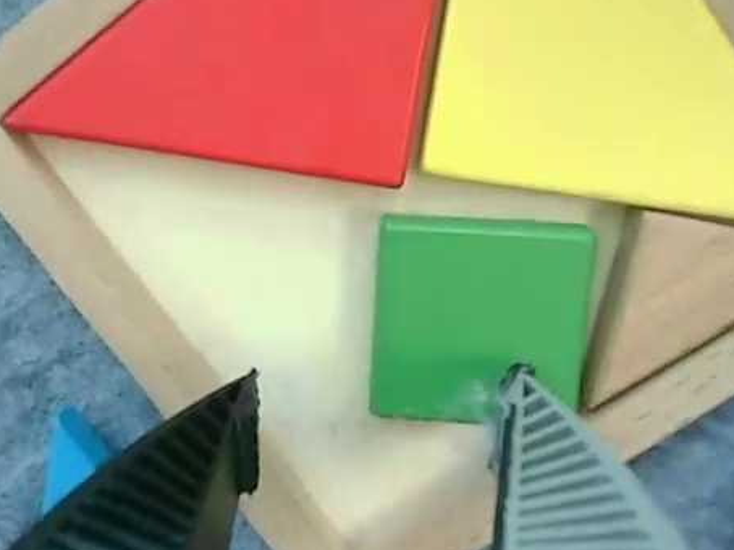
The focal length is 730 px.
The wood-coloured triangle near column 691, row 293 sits 11.6 centimetres from the camera.
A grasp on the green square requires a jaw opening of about 3.5 centimetres.
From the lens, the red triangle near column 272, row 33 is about 11.4 centimetres away.
